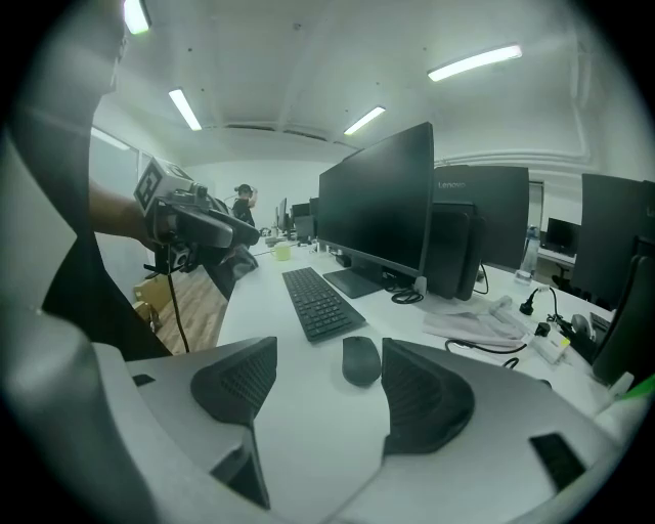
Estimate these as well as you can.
true distance point (x=254, y=273) to point (x=255, y=211) (metres): 3.47
depth of point (x=304, y=208) (metres): 2.32
point (x=266, y=230) vs point (x=419, y=224) closest: point (x=419, y=224)
point (x=254, y=273) camera distance (metres): 0.69
closer to camera (point (x=366, y=131) vs point (x=452, y=234)): point (x=452, y=234)
depth of point (x=255, y=211) (metres): 3.54
line length point (x=266, y=230) to point (x=304, y=208) (metres): 0.67
